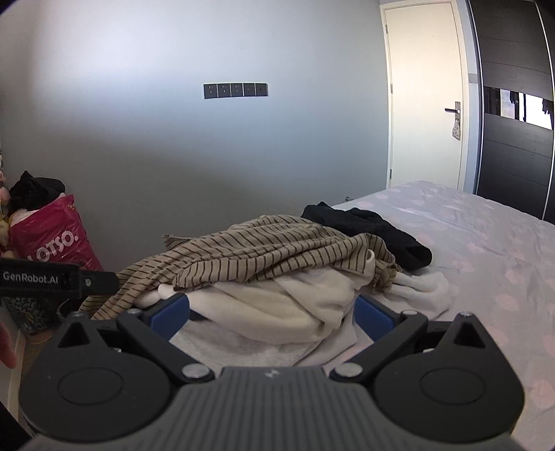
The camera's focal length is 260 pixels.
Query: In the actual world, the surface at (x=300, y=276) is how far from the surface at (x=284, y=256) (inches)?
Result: Around 1.3in, point to point.
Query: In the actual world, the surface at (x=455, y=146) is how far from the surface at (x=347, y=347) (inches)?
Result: Around 85.6in, point to point.
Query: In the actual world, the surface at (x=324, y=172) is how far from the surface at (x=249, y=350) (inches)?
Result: Around 68.7in, point to point.
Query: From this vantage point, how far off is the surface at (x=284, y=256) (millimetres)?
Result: Roughly 332mm from the viewpoint.
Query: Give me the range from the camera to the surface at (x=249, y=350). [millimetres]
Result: Roughly 320mm from the viewpoint.
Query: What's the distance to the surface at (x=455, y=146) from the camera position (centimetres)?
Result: 174.5cm from the camera.
